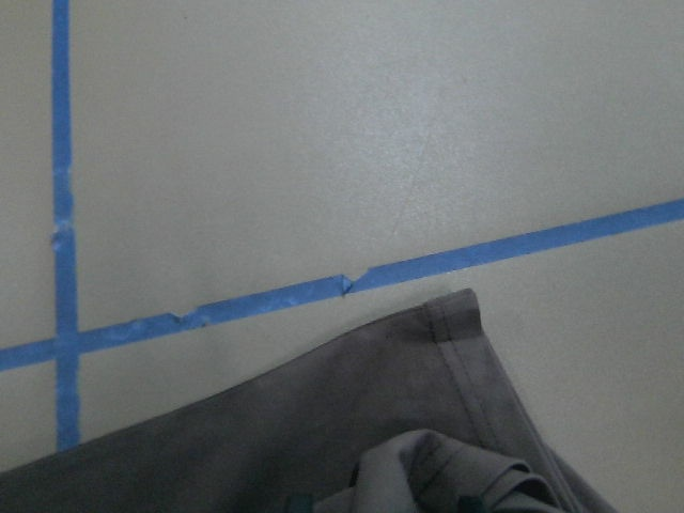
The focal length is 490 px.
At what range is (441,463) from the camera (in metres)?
0.170

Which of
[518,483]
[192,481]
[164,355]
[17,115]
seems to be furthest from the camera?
[17,115]

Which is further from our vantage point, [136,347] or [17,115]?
[17,115]

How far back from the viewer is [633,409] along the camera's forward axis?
0.203 m

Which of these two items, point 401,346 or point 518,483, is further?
point 401,346

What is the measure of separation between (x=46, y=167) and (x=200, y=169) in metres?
0.081

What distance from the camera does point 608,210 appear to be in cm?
23.9

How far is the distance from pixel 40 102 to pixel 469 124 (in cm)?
23.6

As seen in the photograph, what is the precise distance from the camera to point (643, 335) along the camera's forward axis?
0.705ft

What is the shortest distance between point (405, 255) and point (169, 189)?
123 mm

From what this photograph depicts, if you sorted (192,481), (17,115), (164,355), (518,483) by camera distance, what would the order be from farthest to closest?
1. (17,115)
2. (164,355)
3. (192,481)
4. (518,483)

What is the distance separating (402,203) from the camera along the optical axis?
24.3 centimetres

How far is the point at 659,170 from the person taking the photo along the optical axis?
247 millimetres

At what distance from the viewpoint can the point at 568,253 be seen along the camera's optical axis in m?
0.231

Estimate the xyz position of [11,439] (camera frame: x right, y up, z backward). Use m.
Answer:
(-0.137, -0.076, -0.202)

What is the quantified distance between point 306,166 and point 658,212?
17.4cm

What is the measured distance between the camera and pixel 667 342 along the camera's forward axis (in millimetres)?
213

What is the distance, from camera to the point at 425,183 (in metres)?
0.247

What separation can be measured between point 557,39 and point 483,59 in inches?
1.82

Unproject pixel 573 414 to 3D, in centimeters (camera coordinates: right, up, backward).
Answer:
(9.4, -6.5, -20.3)

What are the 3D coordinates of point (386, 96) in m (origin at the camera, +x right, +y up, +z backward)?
(0.023, 0.086, -0.270)

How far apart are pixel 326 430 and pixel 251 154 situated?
141 mm

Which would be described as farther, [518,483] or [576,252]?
[576,252]
